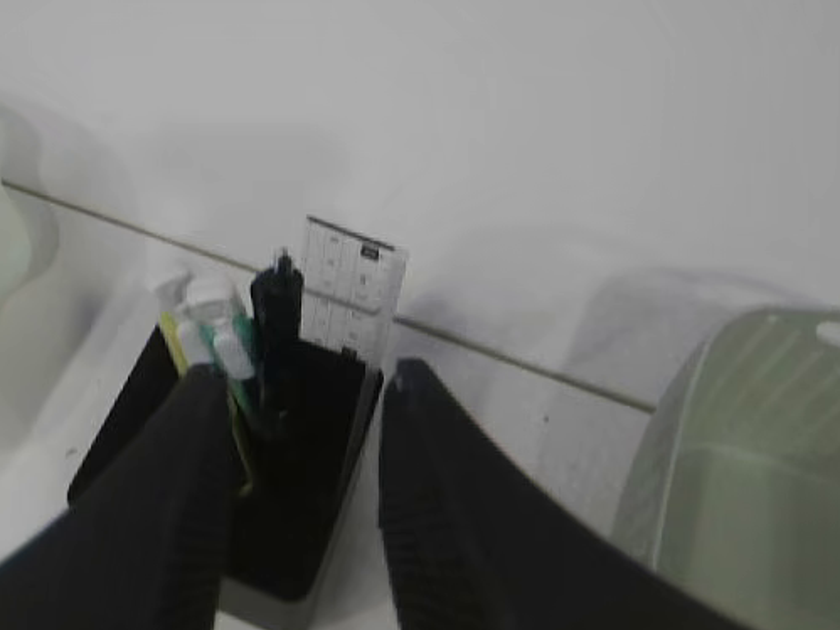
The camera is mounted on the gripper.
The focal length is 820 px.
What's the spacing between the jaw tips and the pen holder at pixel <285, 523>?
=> I'd put it at 224 millimetres.
